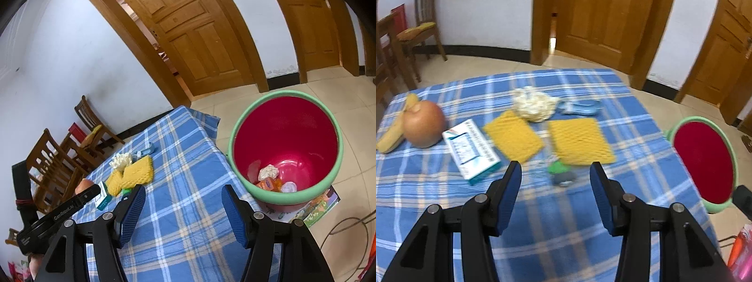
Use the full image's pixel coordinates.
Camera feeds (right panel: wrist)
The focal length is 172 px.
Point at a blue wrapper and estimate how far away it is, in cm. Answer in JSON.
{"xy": [581, 107], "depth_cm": 28.7}
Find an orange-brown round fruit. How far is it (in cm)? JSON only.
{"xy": [424, 123], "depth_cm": 17.9}
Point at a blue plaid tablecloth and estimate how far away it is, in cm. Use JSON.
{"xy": [420, 187], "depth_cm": 16.2}
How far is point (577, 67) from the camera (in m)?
1.455
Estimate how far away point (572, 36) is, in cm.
147.1
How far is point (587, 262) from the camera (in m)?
0.136
